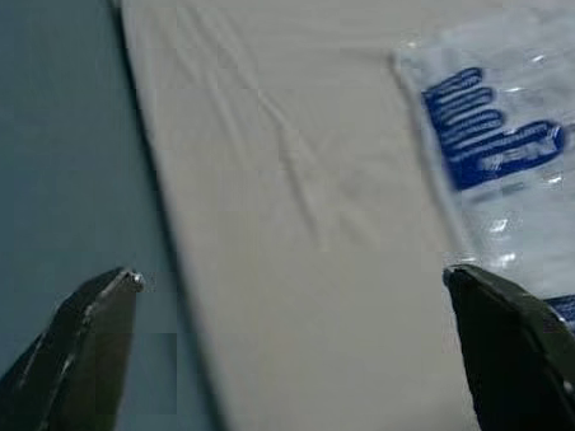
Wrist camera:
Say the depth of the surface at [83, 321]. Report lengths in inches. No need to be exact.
3 in
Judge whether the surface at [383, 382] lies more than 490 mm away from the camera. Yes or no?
No
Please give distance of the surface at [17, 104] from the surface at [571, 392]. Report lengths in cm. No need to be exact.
30 cm
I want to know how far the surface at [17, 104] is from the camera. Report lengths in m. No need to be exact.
0.29 m
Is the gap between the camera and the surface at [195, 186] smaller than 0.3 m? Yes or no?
No
